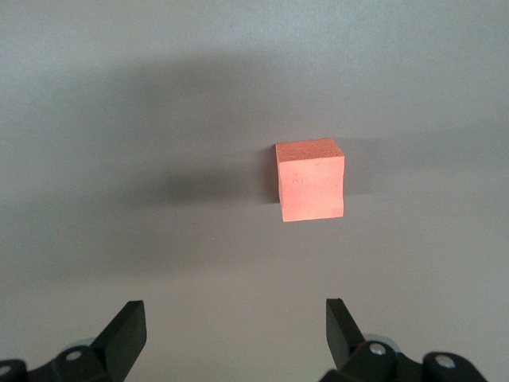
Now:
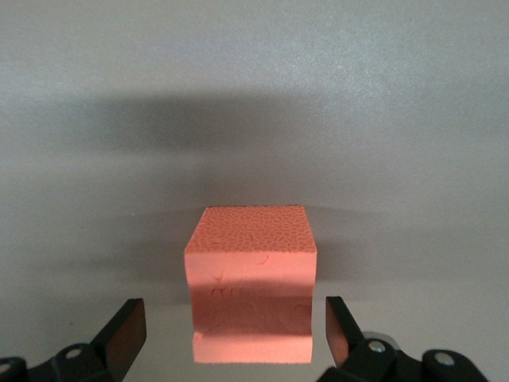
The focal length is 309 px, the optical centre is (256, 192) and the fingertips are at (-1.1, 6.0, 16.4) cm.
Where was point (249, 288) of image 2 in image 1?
[311, 178]
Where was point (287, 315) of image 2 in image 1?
[330, 192]
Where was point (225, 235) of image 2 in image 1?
[295, 154]
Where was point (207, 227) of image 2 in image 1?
[282, 152]
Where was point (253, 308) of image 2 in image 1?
[313, 189]
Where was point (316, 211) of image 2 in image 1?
[341, 140]
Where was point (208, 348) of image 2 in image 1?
[290, 212]
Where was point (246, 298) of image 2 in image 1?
[310, 184]
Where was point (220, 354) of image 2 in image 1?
[296, 215]
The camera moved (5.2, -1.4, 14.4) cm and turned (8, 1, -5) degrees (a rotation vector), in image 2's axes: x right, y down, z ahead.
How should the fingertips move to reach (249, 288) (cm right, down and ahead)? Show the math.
Same point in image 1: (311, 178)
Lens distortion: small
With the camera's turn undone = (311, 178) rotated by (-8, -1, 5) degrees = (305, 226)
Parallax in y = 226 - 288 = -62 px
Pixels from centre = 226 - 192 = 34 px
Depth = (focal length * move down - pixels from centre * move ahead) / parallax = (309 * (-1.4) - 34 * 14.4) / (-62) = (-432.6 - 489.6) / (-62) = -922.2 / (-62) = 14.9 cm
Right of the camera = (x - centre x) * depth / focal length = (249 - 256) * 14.9 / 309 = -0.3 cm
Down from the camera = (y - centre y) * depth / focal length = (288 - 192) * 14.9 / 309 = 4.6 cm
Offset = (right, down, depth) - fingertips = (-0.3, 4.6, 14.9) - (-1.1, 6.0, 16.4) = (0.8, -1.4, -1.5) cm
Between the fingers? maybe
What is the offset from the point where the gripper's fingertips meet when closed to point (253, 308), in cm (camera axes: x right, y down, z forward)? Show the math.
Same point in image 1: (313, 189)
Lens distortion: small
With the camera's turn undone = (313, 189) rotated by (-8, -1, 5) degrees = (306, 237)
Parallax in y = 237 - 308 = -71 px
Pixels from centre = 237 - 192 = 45 px
Depth = (focal length * move down - pixels from centre * move ahead) / parallax = (309 * (-1.4) - 45 * 14.4) / (-71) = (-432.6 - 648) / (-71) = -1080.6 / (-71) = 15.2 cm
Right of the camera = (x - centre x) * depth / focal length = (253 - 256) * 15.2 / 309 = -0.1 cm
Down from the camera = (y - centre y) * depth / focal length = (308 - 192) * 15.2 / 309 = 5.7 cm
Offset = (right, down, depth) - fingertips = (-0.1, 5.7, 15.2) - (-1.1, 6.0, 16.4) = (1.0, -0.3, -1.2) cm
Between the fingers? yes
